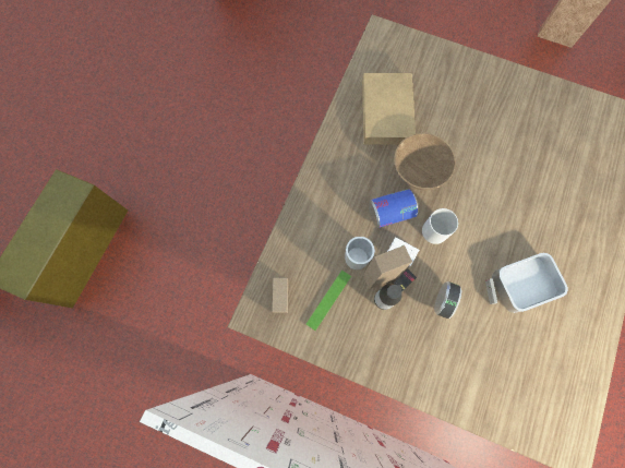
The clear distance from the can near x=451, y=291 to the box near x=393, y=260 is 4.5 in.
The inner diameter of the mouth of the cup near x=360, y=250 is 2.3 in.
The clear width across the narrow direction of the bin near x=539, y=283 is 4.1 in.
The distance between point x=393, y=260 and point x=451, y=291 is 8.1 in.
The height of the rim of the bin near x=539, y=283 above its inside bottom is 1.5 in.
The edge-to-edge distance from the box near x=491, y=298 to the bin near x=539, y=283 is 0.4 in.
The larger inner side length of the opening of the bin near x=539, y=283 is 5.3 in.
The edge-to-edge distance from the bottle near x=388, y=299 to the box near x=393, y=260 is 0.5 in.
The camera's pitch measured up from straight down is 16 degrees.
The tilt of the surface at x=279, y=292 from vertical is 90 degrees.
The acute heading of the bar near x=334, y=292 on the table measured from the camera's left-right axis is 56 degrees.
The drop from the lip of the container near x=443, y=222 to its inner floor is 3.2 in.
